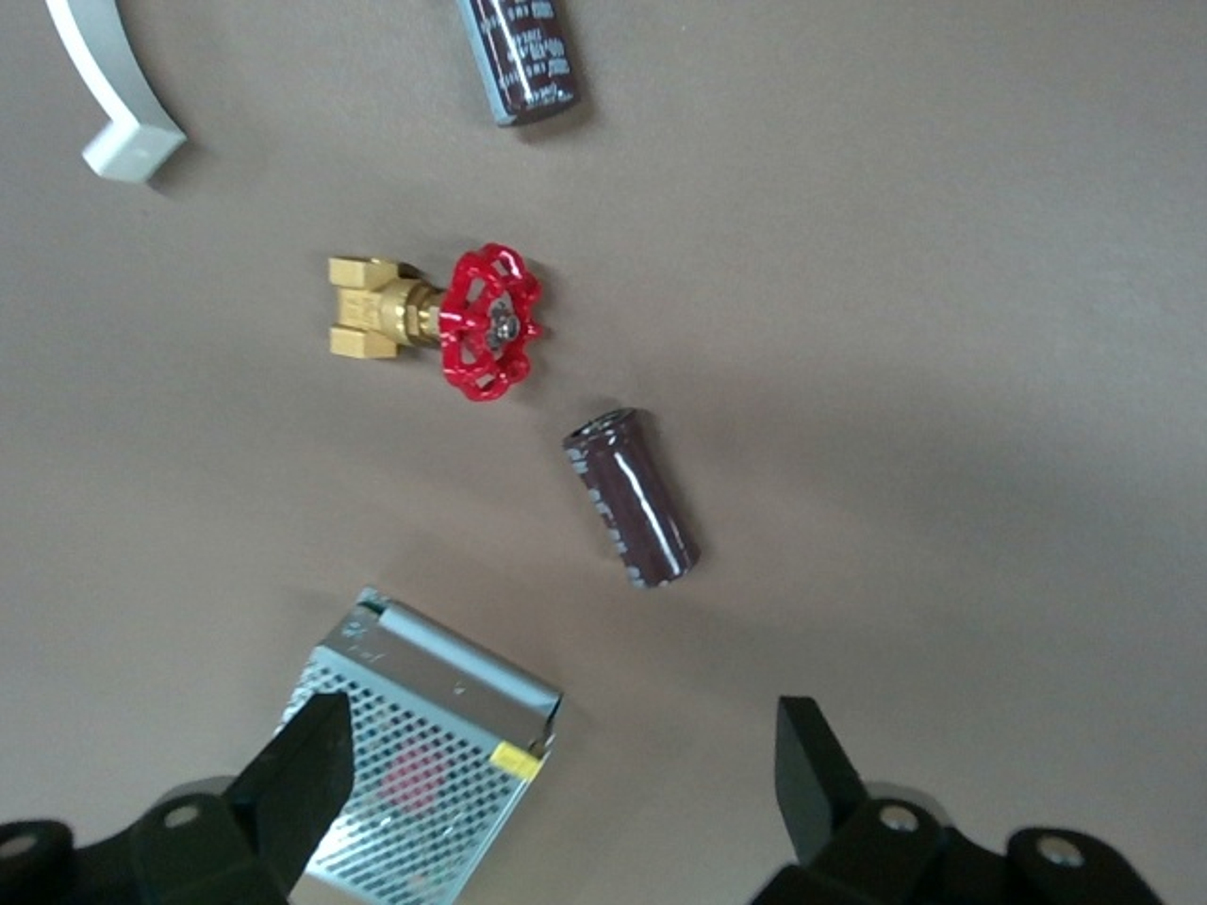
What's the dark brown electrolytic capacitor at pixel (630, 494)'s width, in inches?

approximately 1.0 inches

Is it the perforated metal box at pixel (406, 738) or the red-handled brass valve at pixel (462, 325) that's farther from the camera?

the perforated metal box

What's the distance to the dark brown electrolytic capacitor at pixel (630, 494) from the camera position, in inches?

approximately 10.4 inches

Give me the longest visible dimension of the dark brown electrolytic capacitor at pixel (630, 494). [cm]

approximately 6.5 centimeters

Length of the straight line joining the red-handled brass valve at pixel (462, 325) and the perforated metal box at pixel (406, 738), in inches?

approximately 6.6 inches

